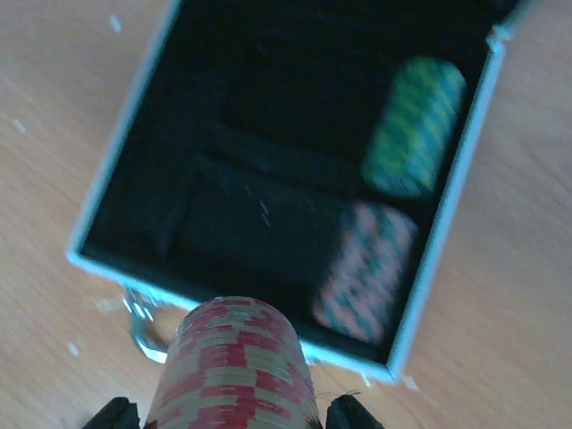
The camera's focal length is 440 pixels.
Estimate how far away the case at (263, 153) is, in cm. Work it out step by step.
Actual span ≈ 20.8 cm
Edges: (125, 106), (451, 218)
Span in the image = √((451 − 125)² + (218 − 106)²) = 345 px
Distance = focal length × actual span / span in the image = 440 × 20.8 / 345 = 26.5 cm
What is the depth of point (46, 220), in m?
0.313
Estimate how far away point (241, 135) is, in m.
0.288
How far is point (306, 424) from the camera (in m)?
0.078
